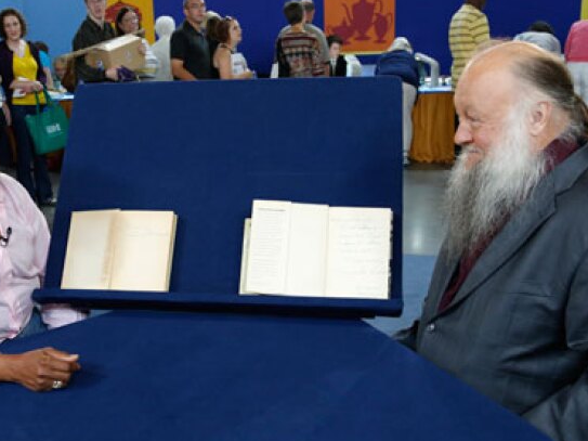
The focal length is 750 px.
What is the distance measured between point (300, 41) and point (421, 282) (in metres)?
2.70

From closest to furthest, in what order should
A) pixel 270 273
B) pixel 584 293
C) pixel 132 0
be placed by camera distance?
pixel 584 293, pixel 270 273, pixel 132 0

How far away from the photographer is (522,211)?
1569 millimetres

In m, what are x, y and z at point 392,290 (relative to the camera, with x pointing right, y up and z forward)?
(0.24, -0.17, 1.88)

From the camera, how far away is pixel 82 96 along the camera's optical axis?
2195mm

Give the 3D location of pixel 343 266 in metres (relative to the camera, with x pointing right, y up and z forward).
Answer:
(0.12, -0.11, 1.90)

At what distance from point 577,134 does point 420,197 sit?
15.7 ft

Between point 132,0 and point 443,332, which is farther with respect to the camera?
point 132,0

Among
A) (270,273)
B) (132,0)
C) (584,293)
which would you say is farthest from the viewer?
(132,0)

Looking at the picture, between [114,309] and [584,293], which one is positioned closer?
[584,293]

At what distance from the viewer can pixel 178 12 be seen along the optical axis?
995 centimetres

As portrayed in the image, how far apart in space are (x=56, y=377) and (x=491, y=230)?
980 millimetres

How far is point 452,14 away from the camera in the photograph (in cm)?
959

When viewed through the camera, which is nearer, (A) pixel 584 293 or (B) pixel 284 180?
(A) pixel 584 293

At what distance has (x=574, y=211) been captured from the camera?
4.93ft

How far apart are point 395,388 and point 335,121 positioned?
844 millimetres

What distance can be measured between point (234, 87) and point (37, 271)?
2.48ft

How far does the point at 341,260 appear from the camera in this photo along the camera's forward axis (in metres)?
1.91

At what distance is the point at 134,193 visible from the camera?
2.07 meters

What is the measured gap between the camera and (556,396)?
4.89 feet

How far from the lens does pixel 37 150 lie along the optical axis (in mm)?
5690

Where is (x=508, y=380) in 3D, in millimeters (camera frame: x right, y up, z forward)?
(436, -328, 1565)

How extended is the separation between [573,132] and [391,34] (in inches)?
332
